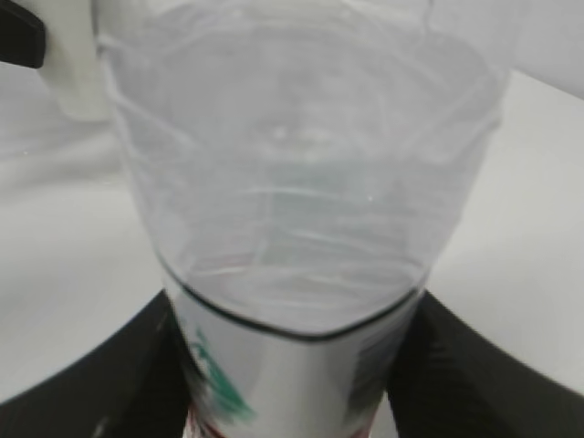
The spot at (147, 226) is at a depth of 25.4 cm.
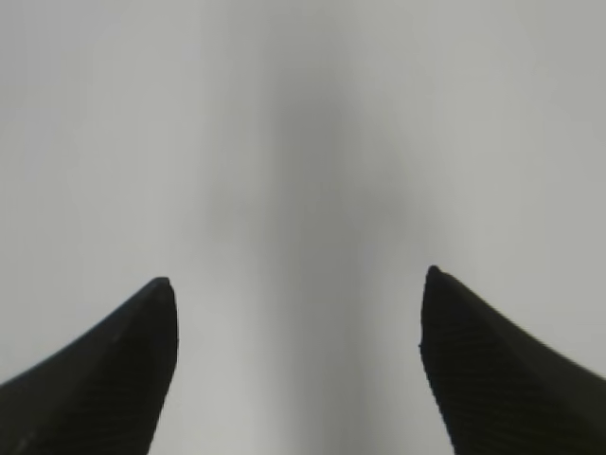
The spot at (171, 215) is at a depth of 26.6 cm.
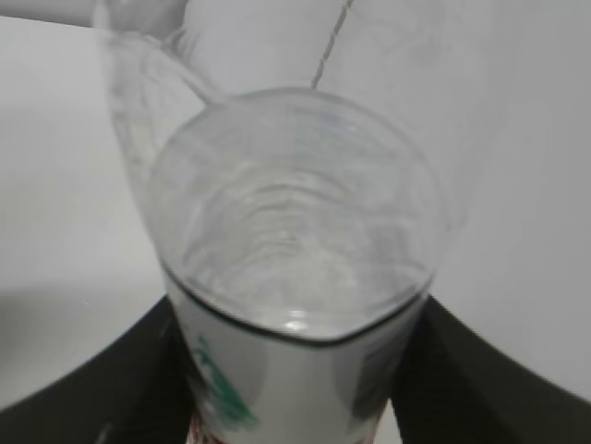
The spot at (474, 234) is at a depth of 33.2 cm.
